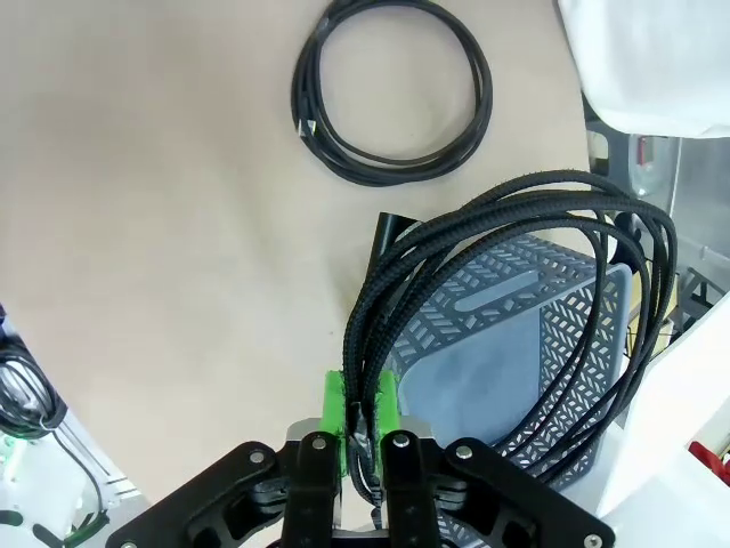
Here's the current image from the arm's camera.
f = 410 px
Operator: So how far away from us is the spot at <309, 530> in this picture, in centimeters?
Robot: 7.3cm.
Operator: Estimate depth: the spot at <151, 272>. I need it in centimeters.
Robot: 30.3cm.
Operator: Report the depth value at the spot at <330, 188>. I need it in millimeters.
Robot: 323mm.
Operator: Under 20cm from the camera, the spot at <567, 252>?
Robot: No.
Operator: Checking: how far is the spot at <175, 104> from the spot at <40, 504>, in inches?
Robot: 22.2in.
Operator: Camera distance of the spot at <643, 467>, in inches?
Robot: 33.8in.
